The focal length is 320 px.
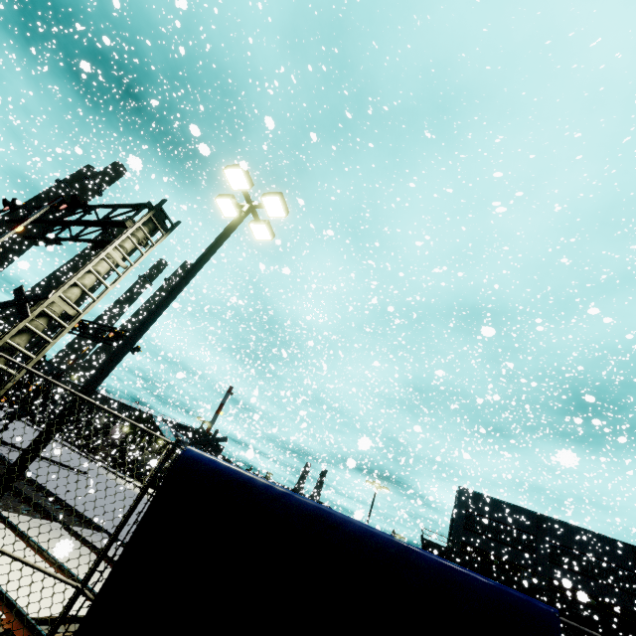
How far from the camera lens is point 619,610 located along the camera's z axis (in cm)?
2942

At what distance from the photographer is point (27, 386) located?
22.2 metres

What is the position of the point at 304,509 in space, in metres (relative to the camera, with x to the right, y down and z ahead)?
(-0.14, 1.97, 3.28)

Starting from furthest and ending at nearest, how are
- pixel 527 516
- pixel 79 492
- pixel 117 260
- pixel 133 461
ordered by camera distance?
pixel 133 461
pixel 527 516
pixel 79 492
pixel 117 260

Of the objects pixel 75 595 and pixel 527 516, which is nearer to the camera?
pixel 75 595

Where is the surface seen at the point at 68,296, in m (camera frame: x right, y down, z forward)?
(-6.41, -0.55, 8.16)

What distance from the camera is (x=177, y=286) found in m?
7.70

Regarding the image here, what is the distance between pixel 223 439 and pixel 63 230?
11.3m

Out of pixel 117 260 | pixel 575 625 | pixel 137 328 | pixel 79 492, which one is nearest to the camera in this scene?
pixel 575 625

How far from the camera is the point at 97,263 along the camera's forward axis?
28.7 ft

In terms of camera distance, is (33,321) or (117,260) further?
(117,260)

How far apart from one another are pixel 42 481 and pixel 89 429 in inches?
1503

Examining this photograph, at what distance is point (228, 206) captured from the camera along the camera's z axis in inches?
395

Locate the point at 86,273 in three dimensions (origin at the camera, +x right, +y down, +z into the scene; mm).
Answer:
(-6193, -1185, 8523)

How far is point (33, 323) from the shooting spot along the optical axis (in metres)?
7.61

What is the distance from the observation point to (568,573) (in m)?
31.8

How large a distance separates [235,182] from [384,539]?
9.13 m

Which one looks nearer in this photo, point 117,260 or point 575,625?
point 575,625

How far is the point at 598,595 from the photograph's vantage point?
3034 centimetres

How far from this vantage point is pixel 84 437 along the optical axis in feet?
156

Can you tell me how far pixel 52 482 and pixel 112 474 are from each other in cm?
2509

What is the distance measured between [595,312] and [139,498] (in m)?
7.53

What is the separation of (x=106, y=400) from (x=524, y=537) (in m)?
56.5
